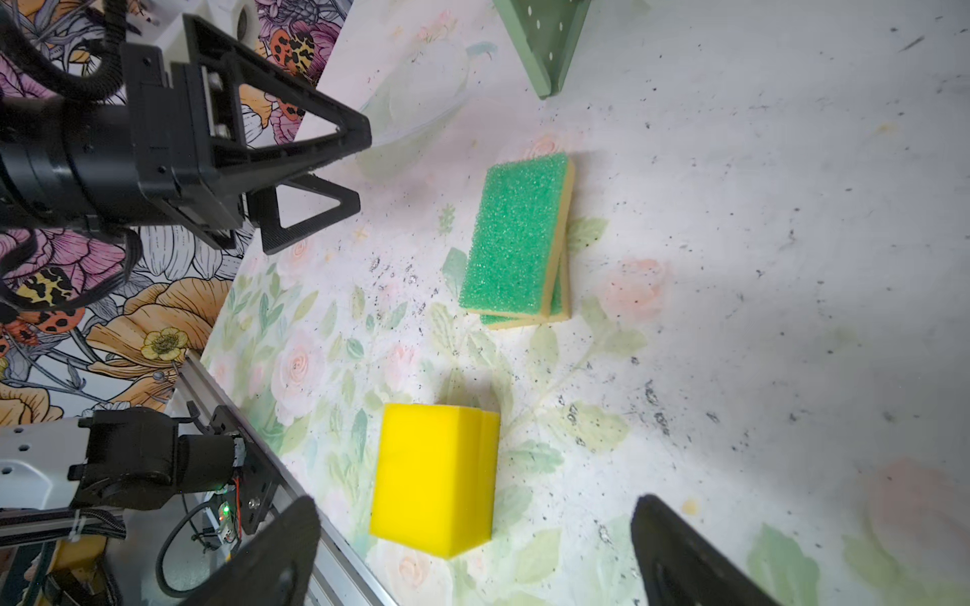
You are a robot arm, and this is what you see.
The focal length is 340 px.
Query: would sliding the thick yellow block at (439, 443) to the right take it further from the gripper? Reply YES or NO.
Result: NO
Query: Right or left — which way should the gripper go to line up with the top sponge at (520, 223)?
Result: right
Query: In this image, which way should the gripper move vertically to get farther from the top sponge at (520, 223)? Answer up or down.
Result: down
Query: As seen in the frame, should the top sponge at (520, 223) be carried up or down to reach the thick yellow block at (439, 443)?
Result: down
